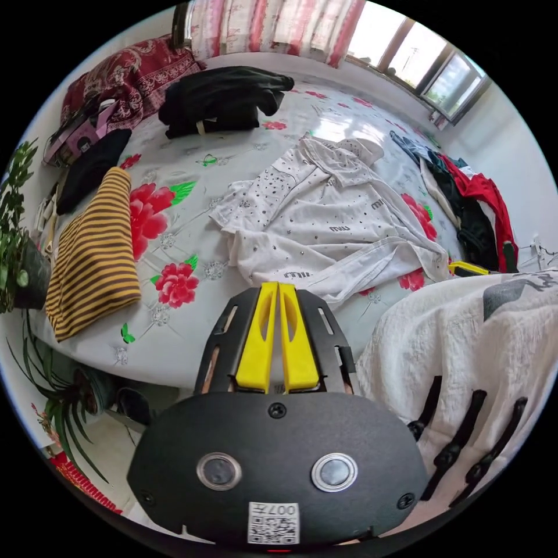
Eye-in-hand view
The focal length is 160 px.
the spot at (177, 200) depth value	15.0 in.
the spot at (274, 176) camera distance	17.5 in.
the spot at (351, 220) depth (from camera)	17.7 in.
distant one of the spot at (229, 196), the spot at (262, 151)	The spot at (262, 151).
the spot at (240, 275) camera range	14.4 in.
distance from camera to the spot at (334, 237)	16.8 in.
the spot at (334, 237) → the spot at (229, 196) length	12.4 in.
